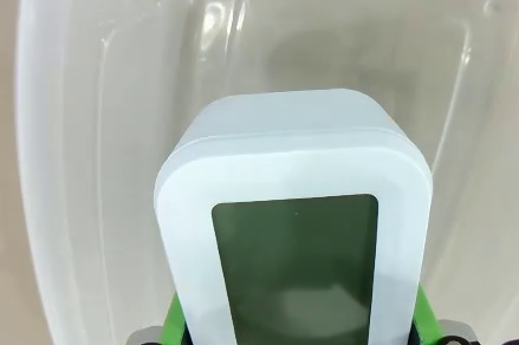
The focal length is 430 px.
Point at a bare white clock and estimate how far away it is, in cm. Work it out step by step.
Pixel: (294, 267)
Edge pixels: (169, 263), (421, 259)
Apparent size = sqrt((421 - 169)**2 + (263 - 259)**2) = 252 px
Real size ~ 6.0 cm
Distance = focal length * real size / apparent size = 430 * 6.0 / 252 = 10.2 cm
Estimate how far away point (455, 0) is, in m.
0.19
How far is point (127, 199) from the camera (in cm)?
24.1
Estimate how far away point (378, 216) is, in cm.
9.5
